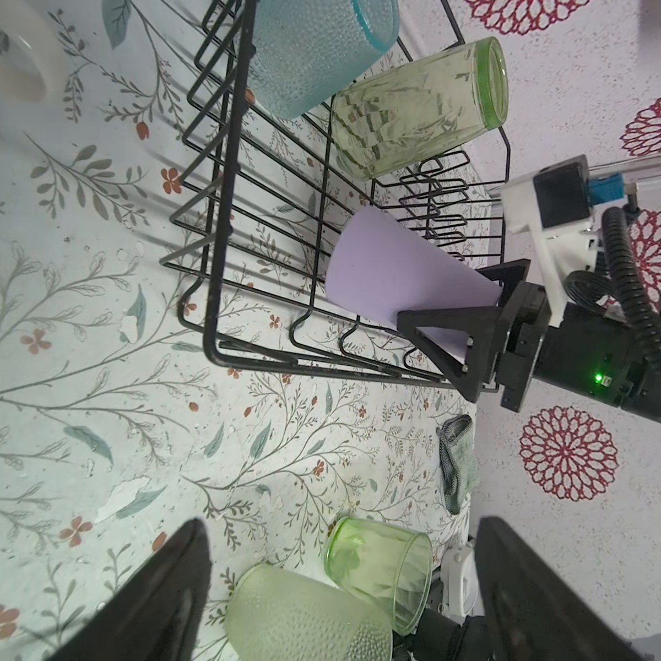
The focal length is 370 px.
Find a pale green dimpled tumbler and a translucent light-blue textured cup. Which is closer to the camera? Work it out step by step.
Pale green dimpled tumbler: pixel (377, 556), depth: about 35.3 cm
Translucent light-blue textured cup: pixel (318, 39), depth: about 23.4 cm
Compare the depths: 23.4 < 35.3
Closer: translucent light-blue textured cup
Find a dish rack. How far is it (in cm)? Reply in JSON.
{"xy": [270, 207], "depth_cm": 32.6}
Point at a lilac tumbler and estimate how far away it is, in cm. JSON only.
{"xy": [391, 274], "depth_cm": 27.6}
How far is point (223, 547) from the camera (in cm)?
29.2
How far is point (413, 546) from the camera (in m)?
0.364
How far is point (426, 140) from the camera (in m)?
0.332
